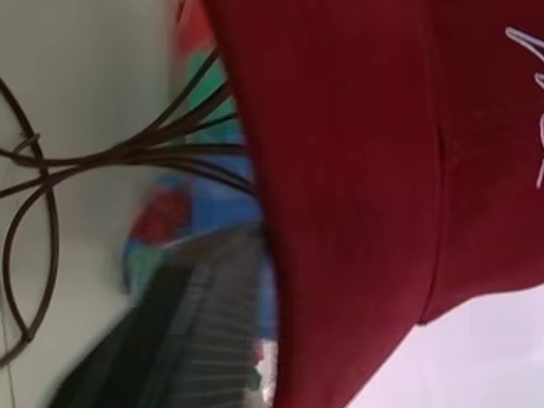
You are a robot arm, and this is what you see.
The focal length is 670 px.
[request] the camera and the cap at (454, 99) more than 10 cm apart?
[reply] Yes
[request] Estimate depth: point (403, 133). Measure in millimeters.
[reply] 134 mm
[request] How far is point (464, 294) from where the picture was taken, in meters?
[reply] 0.165 m
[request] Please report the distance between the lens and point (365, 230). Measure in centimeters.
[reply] 12.3 cm
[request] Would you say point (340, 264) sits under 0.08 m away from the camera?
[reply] No
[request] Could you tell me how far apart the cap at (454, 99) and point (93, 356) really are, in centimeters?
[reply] 10.3 cm
